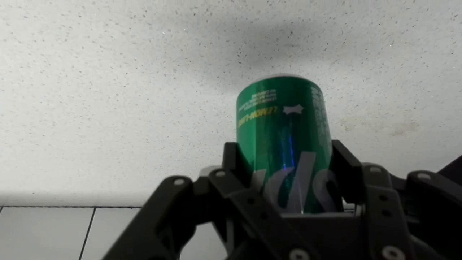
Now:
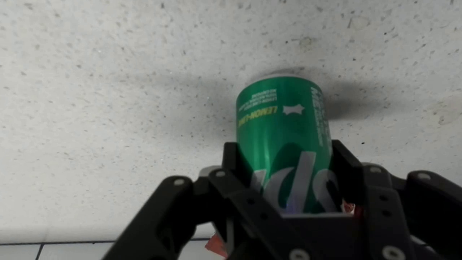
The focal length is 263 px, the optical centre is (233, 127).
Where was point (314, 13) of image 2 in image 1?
hidden
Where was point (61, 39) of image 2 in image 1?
[171, 87]
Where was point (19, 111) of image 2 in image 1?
[134, 116]
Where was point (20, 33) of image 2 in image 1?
[155, 84]
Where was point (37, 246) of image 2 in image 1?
[92, 209]
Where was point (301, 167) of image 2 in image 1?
moved
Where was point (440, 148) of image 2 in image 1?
[350, 144]
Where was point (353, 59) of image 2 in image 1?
hidden
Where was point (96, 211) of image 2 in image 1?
[144, 180]
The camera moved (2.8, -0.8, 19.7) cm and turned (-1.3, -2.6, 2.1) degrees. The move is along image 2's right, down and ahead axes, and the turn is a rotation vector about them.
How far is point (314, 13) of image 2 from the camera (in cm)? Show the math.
Match in image 1: hidden, so can't triangulate
Estimated depth ≈ 13.8 cm
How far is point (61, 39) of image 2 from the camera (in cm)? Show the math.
Match in image 1: (171, 87)
Lens distortion: small
Corrected for the turn = (171, 87) rotated by (1.3, 2.6, -2.1) degrees = (182, 83)
Disparity in x = 182 - 61 = 121 px
Pixels from centre = 182 - 233 = -51 px
Depth = (focal length · move right - pixels from centre · move ahead) / disparity = (263 · 2.8 - (-51) · 19.7) / 121 = (736.4 - (-1004.7)) / 121 = 1741.1 / 121 = 14.4 cm
